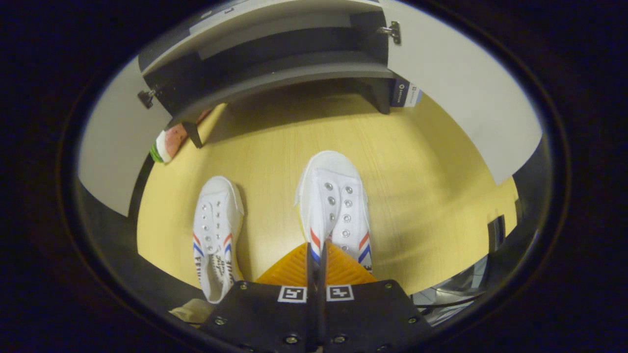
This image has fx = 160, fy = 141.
Along the camera's viewing axis, the surface at (393,120) is 278 mm out.
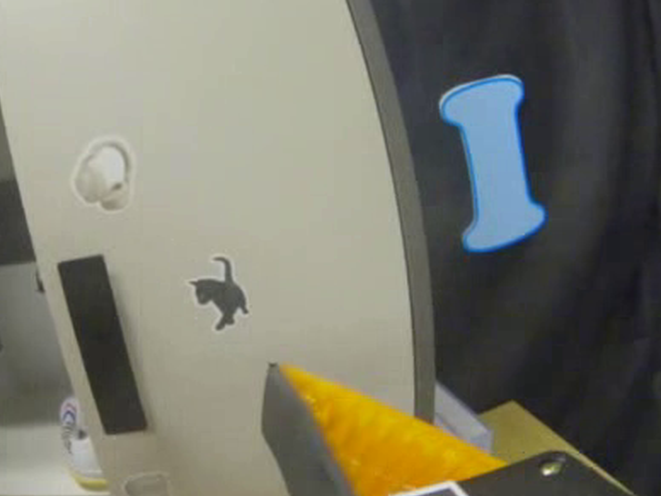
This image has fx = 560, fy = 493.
Along the camera's viewing axis, the surface at (164,278) is 343 mm out.
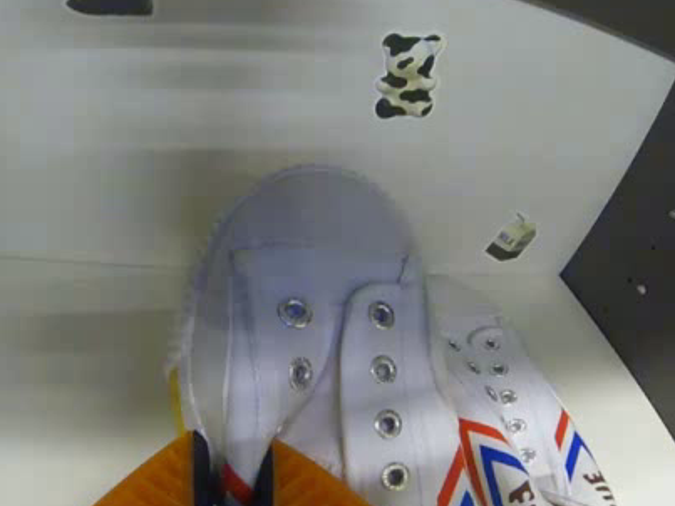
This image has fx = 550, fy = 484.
Along the camera's viewing axis, the surface at (540,44) is 243 mm out.
